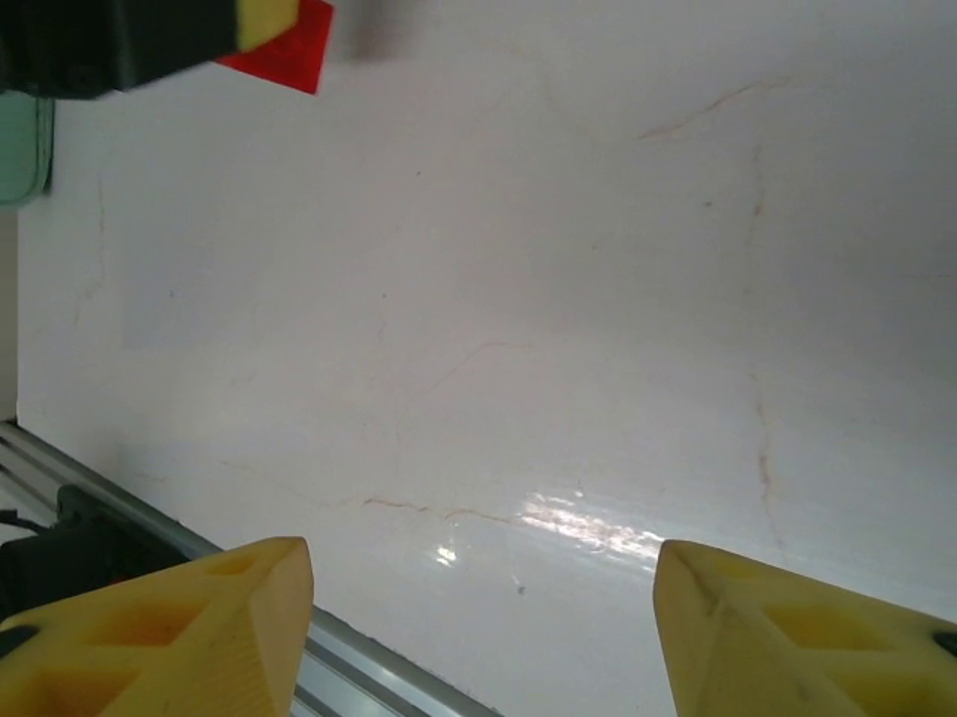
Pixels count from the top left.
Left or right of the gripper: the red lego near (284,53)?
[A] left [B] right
A
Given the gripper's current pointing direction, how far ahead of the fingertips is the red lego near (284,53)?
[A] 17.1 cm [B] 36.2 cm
A
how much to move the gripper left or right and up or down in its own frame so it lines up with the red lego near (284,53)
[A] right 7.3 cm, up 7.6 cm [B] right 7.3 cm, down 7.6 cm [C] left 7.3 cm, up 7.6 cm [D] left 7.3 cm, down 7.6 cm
C
